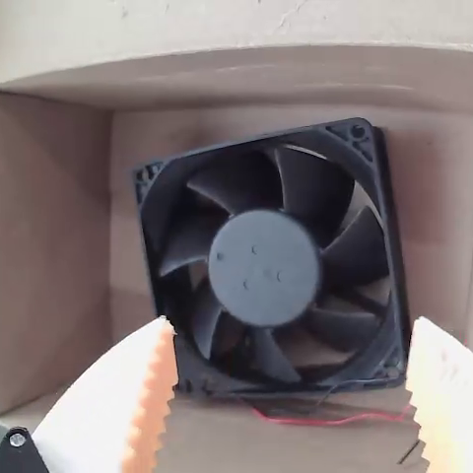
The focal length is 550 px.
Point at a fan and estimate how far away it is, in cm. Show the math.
Position in the image: (254, 209)
Edge pixels: (252, 140), (297, 385)
Apparent size = sqrt((297 - 252)^2 + (385 - 140)^2) = 249 px
True size: about 9.0 cm
Distance = focal length * true size / apparent size = 550 * 9.0 / 249 = 19.9 cm
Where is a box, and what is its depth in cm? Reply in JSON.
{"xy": [99, 88], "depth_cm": 17.4}
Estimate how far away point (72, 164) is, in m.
0.212
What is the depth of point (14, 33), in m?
0.139
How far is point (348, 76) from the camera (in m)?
0.152
